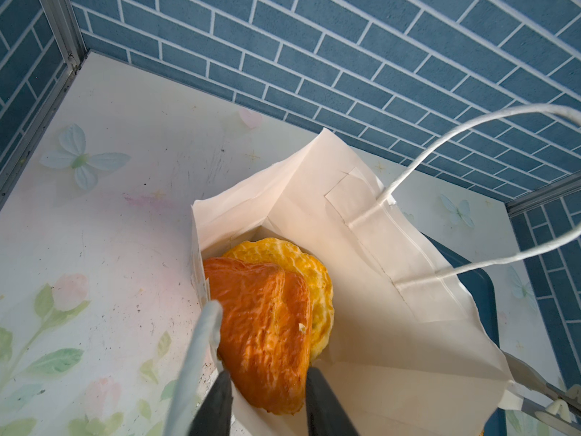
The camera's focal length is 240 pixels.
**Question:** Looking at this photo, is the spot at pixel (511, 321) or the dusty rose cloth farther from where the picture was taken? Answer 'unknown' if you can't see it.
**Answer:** unknown

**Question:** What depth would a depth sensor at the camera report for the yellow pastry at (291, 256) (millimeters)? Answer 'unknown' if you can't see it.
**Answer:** 234 millimeters.

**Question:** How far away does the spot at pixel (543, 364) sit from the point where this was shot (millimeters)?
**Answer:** 588 millimeters.

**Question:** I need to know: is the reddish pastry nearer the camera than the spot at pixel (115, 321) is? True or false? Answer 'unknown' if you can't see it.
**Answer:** True.

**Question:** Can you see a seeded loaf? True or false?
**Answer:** False.

